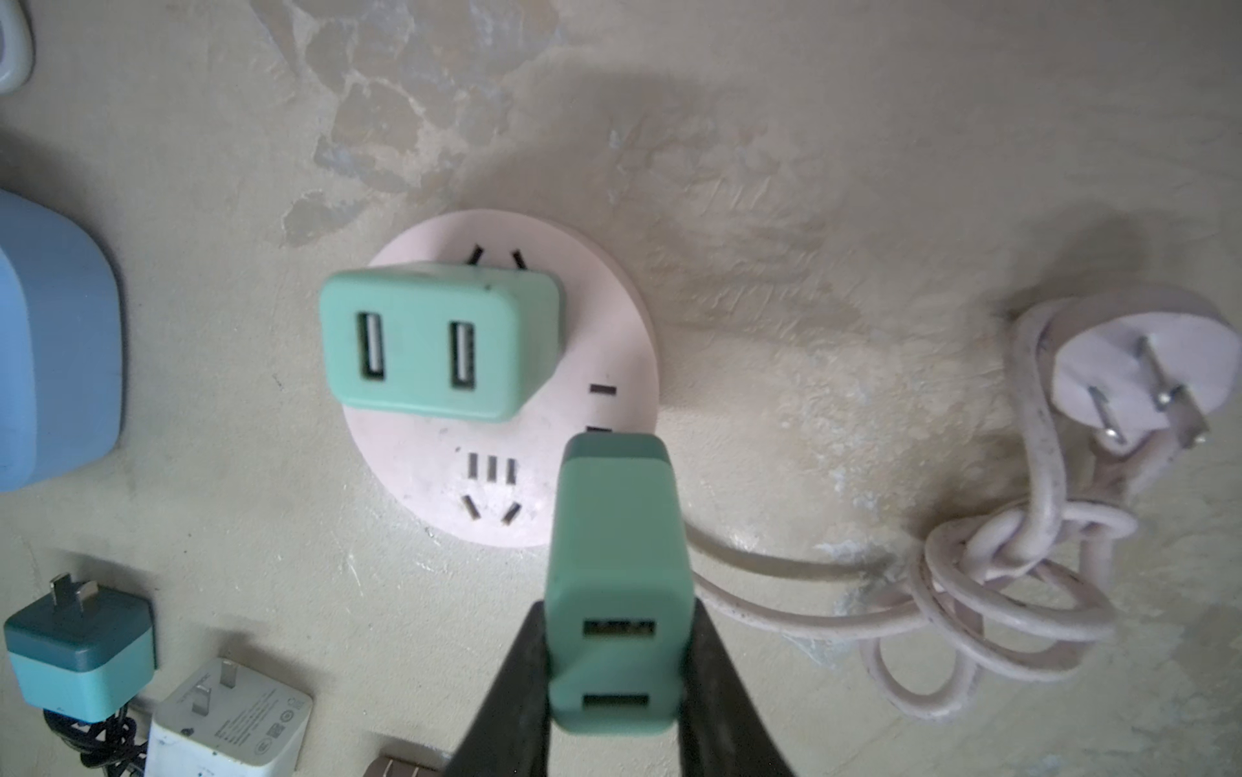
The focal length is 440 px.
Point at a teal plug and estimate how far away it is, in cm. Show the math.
Pixel: (618, 603)
Edges: (547, 581), (693, 586)
Size in pixels = √((693 − 547)² + (586 − 581)²) = 146 px
True size ≈ 2.5 cm
Depth = focal length × true size ÷ size in pixels = 440 × 2.5 ÷ 146 = 7.5 cm
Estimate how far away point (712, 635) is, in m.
0.084
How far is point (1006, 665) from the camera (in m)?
0.126
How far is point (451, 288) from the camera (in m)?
0.095
